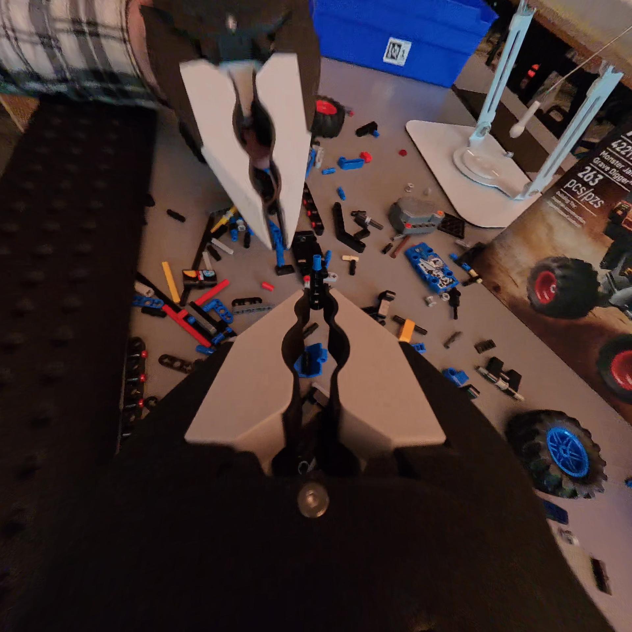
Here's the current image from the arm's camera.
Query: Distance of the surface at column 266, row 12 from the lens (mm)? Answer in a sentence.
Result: The camera is 140 millimetres from the surface at column 266, row 12.
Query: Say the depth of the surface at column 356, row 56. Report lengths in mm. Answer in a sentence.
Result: That's 470 millimetres.
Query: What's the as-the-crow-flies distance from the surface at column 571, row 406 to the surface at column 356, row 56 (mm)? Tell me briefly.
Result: Around 608 millimetres, point to point.
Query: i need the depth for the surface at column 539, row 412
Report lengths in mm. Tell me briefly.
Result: Looks like 196 millimetres.
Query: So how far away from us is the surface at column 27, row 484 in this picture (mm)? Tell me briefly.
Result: About 123 millimetres from the camera.
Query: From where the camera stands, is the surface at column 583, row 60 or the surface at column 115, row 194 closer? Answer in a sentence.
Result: The closer one is the surface at column 115, row 194.
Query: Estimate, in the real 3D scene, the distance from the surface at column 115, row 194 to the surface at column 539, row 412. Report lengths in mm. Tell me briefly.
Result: Around 366 millimetres.
